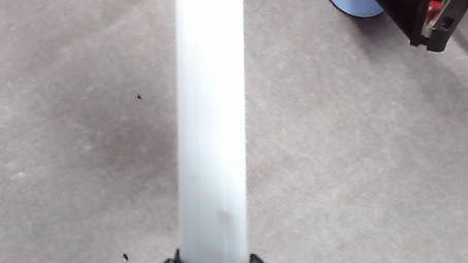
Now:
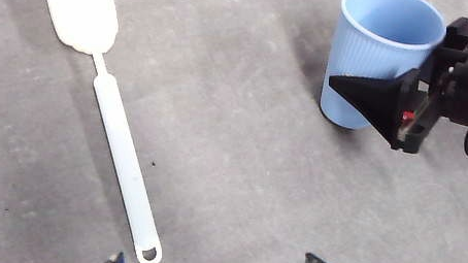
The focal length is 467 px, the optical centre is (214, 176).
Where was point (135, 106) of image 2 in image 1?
[108, 36]
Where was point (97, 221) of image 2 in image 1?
[89, 170]
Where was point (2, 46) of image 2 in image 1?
out of view
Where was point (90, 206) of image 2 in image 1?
[79, 156]
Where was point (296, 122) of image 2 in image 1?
[294, 16]
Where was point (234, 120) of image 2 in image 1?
hidden
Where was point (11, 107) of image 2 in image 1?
out of view
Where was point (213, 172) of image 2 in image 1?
hidden
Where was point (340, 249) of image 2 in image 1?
[362, 151]
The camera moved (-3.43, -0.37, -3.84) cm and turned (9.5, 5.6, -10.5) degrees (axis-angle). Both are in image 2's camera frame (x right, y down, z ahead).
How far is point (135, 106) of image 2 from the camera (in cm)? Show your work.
Match in image 1: (108, 36)
Lens distortion: small
Without the rotation = (108, 36) rotated by (-9.5, -5.6, 10.5) degrees = (84, 94)
Parallax in x = 84 - 135 = -51 px
Pixels from centre = 84 - 214 = -130 px
Depth = (focal length * move right - pixels from centre * move ahead) / parallax = (467 * (-3.43) - (-130) * (-3.84)) / (-51) = (-1601.81 - 499.2) / (-51) = -2101.01 / (-51) = 41.2 cm
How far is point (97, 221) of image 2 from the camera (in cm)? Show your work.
Match in image 1: (89, 170)
Lens distortion: small
Without the rotation = (89, 170) rotated by (-9.5, -5.6, 10.5) degrees = (34, 221)
Parallax in x = 34 - 97 = -63 px
Pixels from centre = 34 - 214 = -180 px
Depth = (focal length * move right - pixels from centre * move ahead) / parallax = (467 * (-3.43) - (-180) * (-3.84)) / (-63) = (-1601.81 - 691.2) / (-63) = -2293.01 / (-63) = 36.4 cm
